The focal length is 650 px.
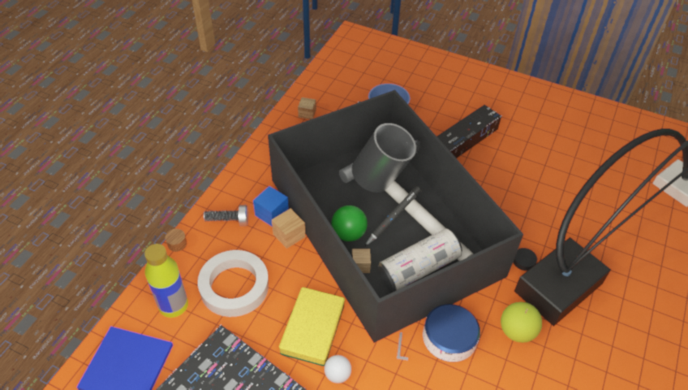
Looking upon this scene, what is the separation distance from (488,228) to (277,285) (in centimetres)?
36.2

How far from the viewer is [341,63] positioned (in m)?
1.452

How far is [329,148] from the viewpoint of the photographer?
123.3 centimetres

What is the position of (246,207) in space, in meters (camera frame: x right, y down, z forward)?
(-0.170, 0.022, 1.133)

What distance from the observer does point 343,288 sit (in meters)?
1.052

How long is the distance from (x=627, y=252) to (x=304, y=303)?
1.870ft

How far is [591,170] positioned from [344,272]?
560 mm

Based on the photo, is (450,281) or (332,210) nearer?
(450,281)

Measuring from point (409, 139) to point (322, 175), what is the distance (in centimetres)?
19.4

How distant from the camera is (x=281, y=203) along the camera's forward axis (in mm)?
1136

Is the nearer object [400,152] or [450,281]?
[450,281]

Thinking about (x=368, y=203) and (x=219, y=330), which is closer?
(x=219, y=330)

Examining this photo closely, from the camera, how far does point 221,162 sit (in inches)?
98.44

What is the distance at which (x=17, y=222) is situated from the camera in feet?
7.527

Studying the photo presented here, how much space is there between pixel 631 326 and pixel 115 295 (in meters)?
1.612

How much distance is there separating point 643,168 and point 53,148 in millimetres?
2131

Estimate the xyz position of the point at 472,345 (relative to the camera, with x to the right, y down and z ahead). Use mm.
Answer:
(192, 225, 975)

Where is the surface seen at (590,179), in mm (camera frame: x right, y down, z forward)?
(390, -24, 1032)

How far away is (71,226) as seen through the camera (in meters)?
2.288

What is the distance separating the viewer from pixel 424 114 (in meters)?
1.349

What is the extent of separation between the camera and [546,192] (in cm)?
121.9
